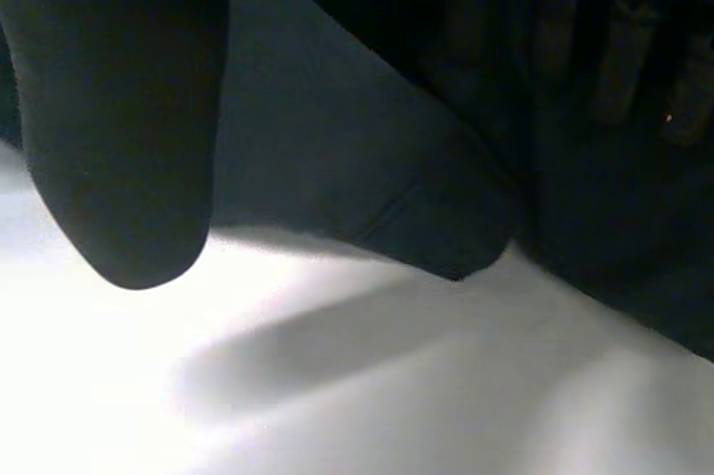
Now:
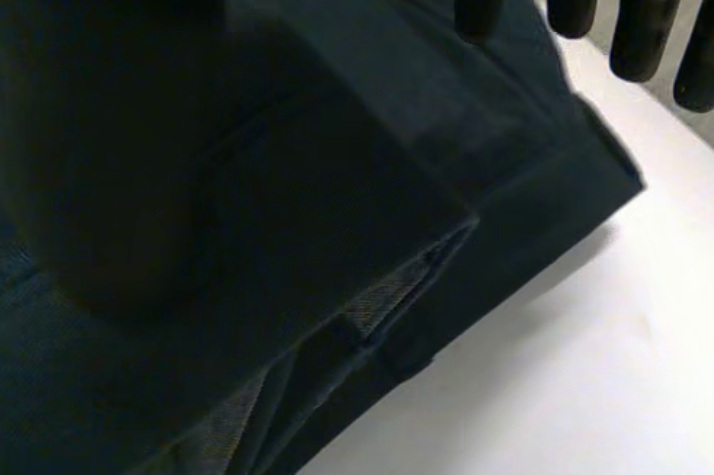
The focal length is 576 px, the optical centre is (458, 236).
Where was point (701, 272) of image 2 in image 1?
out of view
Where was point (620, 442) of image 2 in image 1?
out of view
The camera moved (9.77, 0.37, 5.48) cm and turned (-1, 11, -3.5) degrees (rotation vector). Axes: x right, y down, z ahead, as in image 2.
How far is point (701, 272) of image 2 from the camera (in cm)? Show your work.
In image 1: out of view, so can't triangulate
Depth by eye ≈ 35.0 cm
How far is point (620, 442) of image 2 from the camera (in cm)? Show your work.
In image 1: out of view, so can't triangulate
Depth by eye ≈ 21.4 cm
